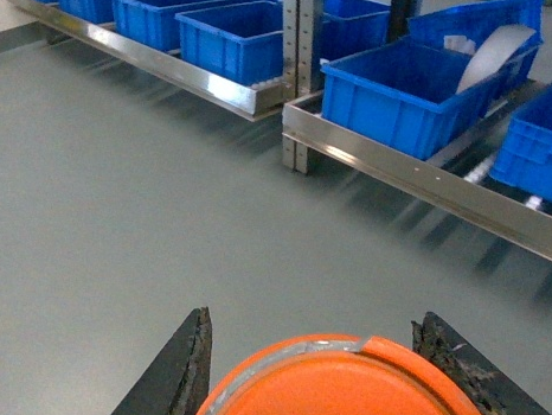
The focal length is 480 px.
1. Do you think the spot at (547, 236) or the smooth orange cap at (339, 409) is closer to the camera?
The smooth orange cap at (339, 409)
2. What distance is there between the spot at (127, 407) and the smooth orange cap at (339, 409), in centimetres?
Around 3.1 centimetres
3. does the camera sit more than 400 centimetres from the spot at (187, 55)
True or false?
False
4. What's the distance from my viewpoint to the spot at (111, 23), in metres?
Around 2.103 metres
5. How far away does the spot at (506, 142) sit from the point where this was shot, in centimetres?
Around 116.2 centimetres
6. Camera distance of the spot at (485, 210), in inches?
Around 45.7 inches
